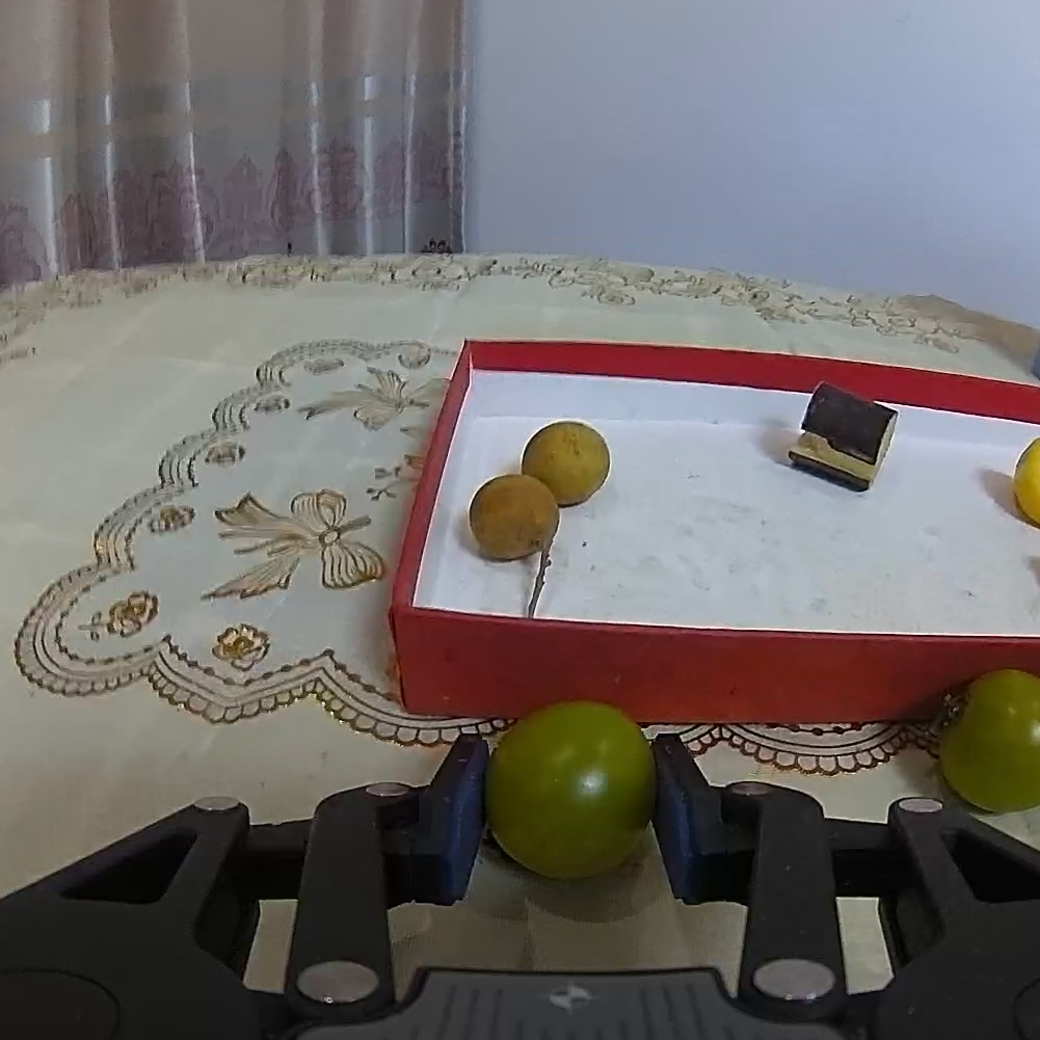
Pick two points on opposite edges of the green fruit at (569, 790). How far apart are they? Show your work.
Real size ≈ 3.3 cm
Opposite edges: (569, 702), (569, 878)
Size in the image = 878 - 702 = 176 px
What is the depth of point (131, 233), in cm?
81.2
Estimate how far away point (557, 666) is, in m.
0.178
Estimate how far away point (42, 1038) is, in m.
0.044
